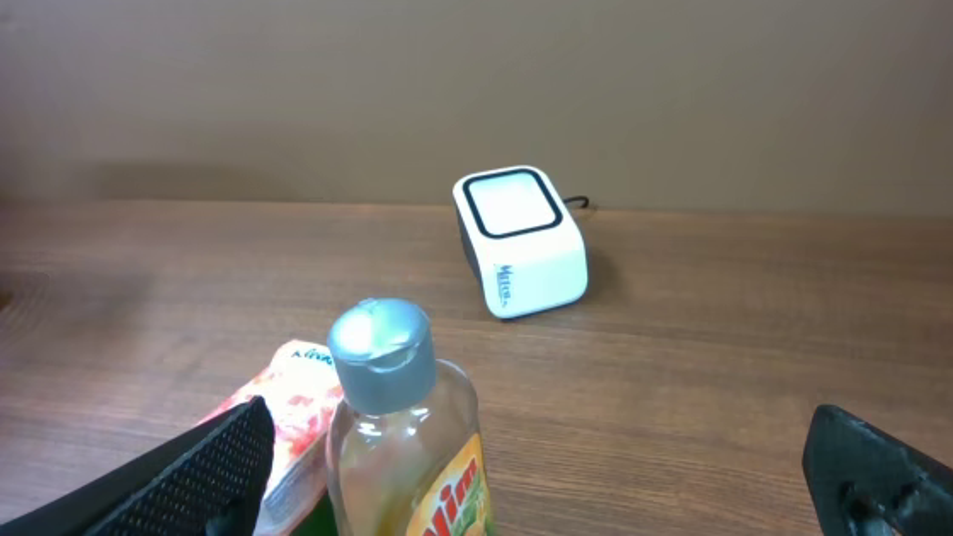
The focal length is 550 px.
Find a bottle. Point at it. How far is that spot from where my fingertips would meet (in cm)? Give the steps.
Where the fingertips would meet: pixel (537, 431), depth ≈ 9.5 cm
Bottle: pixel (402, 444), depth ≈ 17.4 cm
Ahead = object depth - fingertip depth = 17.4 - 9.5 = 7.9 cm
Right of the fingertips ≈ -4.3 cm
Down from the fingertips ≈ 3.4 cm
Straight-line distance = sqrt(ahead^2 + right^2 + down^2) = sqrt(7.9^2 + (-4.3)^2 + 3.4^2) = 9.6 cm
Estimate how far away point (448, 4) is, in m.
0.576
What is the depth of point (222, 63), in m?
0.668
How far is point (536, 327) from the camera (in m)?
0.444
